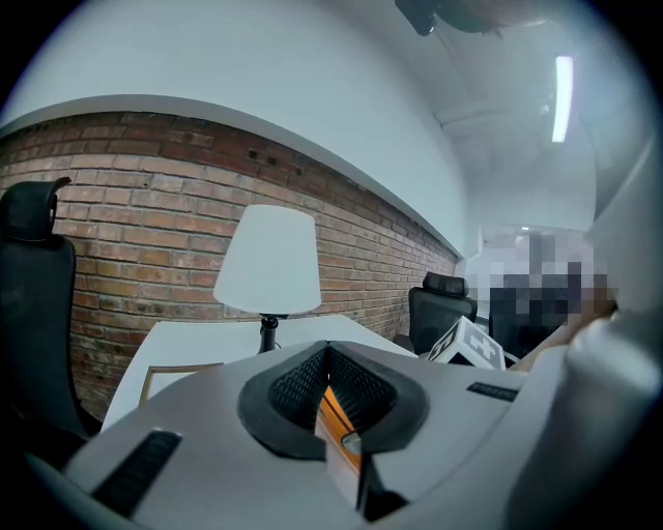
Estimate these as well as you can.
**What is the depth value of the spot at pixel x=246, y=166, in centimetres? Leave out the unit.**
46.9

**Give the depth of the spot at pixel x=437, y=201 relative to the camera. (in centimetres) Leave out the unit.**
116.1

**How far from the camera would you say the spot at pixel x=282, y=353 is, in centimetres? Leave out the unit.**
8.5

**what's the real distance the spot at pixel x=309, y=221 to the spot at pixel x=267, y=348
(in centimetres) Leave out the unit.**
29.3

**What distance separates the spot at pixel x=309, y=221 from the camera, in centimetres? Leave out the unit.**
28.1

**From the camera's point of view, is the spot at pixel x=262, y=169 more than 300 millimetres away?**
yes

